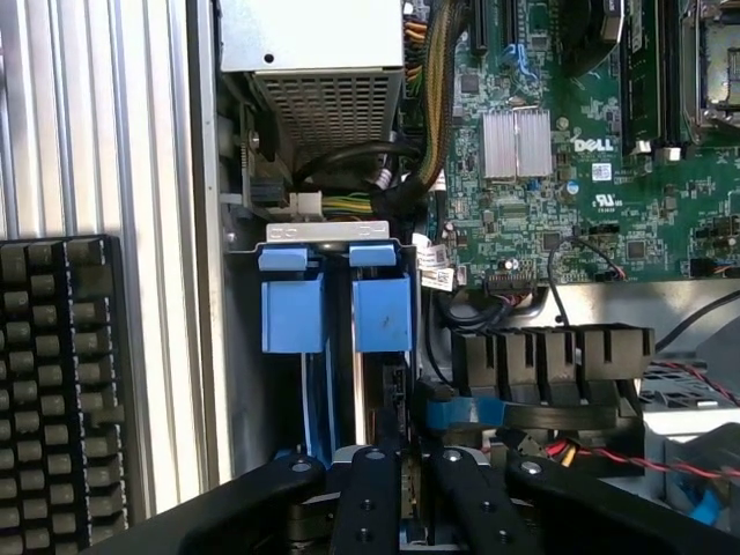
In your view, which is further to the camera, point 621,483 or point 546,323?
point 546,323

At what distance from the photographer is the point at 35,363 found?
28.8cm

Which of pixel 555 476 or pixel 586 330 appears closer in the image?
pixel 555 476

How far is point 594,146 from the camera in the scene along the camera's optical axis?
0.305m

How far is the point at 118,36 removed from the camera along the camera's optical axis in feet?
1.048

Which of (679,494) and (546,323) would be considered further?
(546,323)

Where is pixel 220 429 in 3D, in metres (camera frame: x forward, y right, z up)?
(0.152, -0.050, -0.049)

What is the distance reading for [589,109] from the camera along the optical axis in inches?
11.98

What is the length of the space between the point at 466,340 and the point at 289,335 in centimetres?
10.3

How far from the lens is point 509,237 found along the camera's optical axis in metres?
0.306

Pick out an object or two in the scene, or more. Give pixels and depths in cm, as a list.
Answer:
- black gridded block (57, 382): 28.7 cm
- green motherboard (579, 174): 30.5 cm
- disk (383, 315): 16.7 cm

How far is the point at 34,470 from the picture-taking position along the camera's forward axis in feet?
0.957

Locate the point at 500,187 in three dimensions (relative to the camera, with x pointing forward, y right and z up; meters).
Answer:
(0.304, 0.088, 0.064)

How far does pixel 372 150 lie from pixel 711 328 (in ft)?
0.888

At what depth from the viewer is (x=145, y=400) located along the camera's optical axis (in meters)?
0.327

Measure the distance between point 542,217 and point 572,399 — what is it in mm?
128

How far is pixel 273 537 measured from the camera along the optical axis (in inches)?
3.72

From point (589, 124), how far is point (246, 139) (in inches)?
9.38
